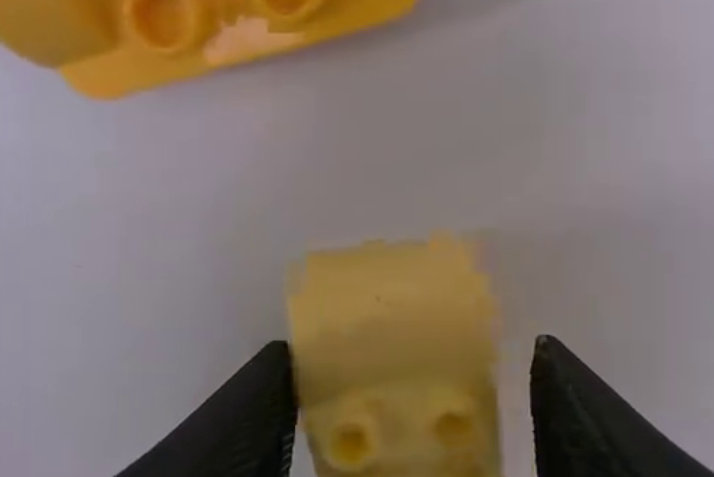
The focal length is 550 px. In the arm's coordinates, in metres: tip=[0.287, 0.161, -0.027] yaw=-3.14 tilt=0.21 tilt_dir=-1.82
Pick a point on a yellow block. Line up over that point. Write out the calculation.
Yellow block: pixel (397, 331)
Where the gripper would land: (413, 369)
Error right in the picture ≈ -0.003 m
Error up in the picture ≈ 0.013 m
Picture right, in the arm's axes = (cos(yaw), sin(yaw)) = (cos(-3.14), sin(-3.14)) = (-1.000, -0.002)
Picture up, in the arm's axes = (-sin(yaw), cos(yaw)) = (0.002, -1.000)
Move = error right × picture right + error up × picture up = -0.003 × (-1.000, -0.002) + 0.013 × (0.002, -1.000) = (0.003, -0.013) m
New position = tip + move = (0.287, 0.161) + (0.003, -0.013) = (0.290, 0.148) m
Length of the move = √(0.003² + (-0.013)²) = 0.013 m
Lined up before moving (within 0.02 m)? 0.013 < 0.02, so yes
